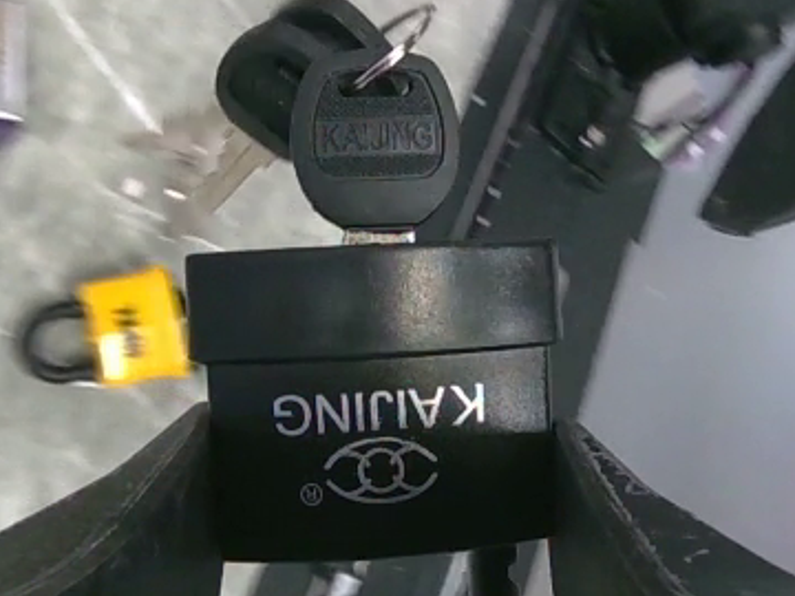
The Euclidean distance from the black-headed key near (376, 140) to the black padlock near (376, 371) measures 37 millimeters.
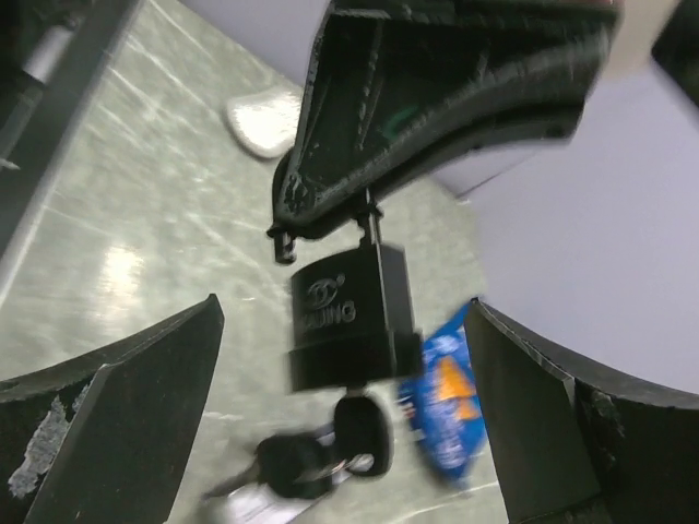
The Euclidean distance from the black padlock near (355, 337) to the key near (363, 428) measures 31 millimeters.
